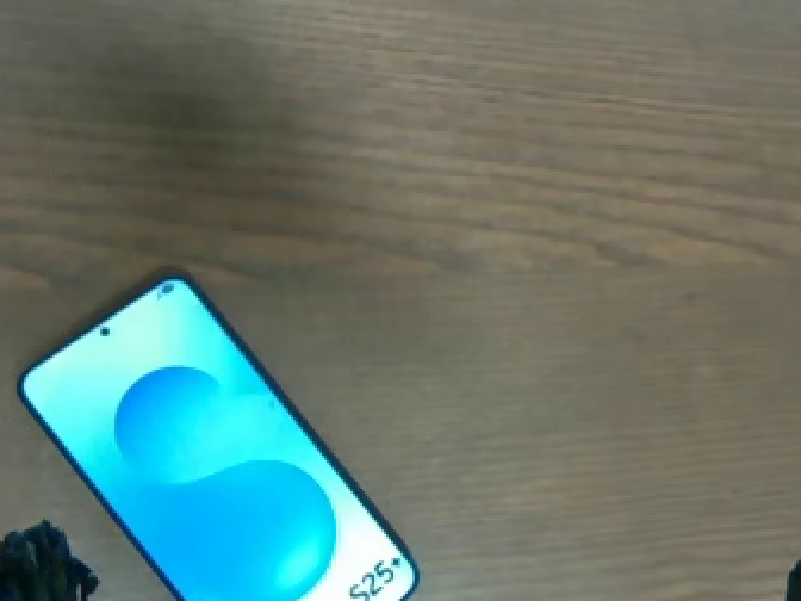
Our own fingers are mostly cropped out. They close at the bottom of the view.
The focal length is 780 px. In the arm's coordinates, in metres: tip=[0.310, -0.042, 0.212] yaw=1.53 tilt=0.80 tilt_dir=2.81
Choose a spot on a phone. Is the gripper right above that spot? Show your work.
Phone: at (265, 540)
Where the gripper would land: (268, 568)
Offset right in the image ≈ -0.001 m
Offset up in the image ≈ 0.010 m
Image right, in the arm's axes = (cos(yaw), sin(yaw)) = (cos(1.53), sin(1.53)) = (0.041, 0.999)
Image up, in the arm's axes = (-sin(yaw), cos(yaw)) = (-0.999, 0.041)
Move = offset right * image right + offset up * image up = -0.001 * (0.041, 0.999) + 0.010 * (-0.999, 0.041) = (-0.010, -0.001) m
Goal = tip + move = (0.310, -0.042) + (-0.010, -0.001) = (0.300, -0.043) m
Length of the move = sqrt((-0.010)^2 + (-0.001)^2) = 0.010 m
Lined up (within 0.02 m)? 0.010 < 0.02, so yes
